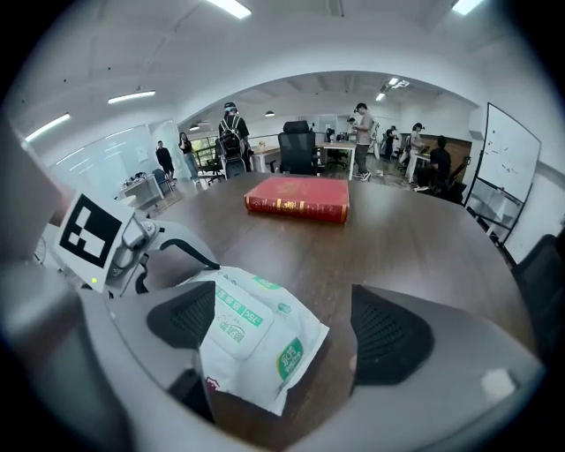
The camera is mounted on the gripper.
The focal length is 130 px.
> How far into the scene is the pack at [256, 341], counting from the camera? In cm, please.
10.7 cm
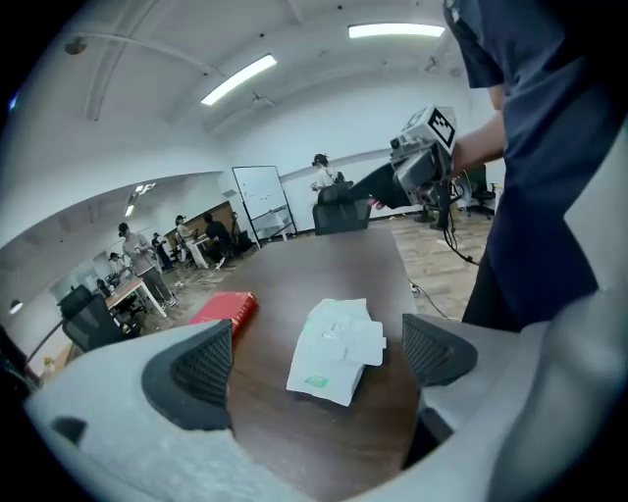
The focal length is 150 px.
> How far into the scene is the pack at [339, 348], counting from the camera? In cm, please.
22.7 cm
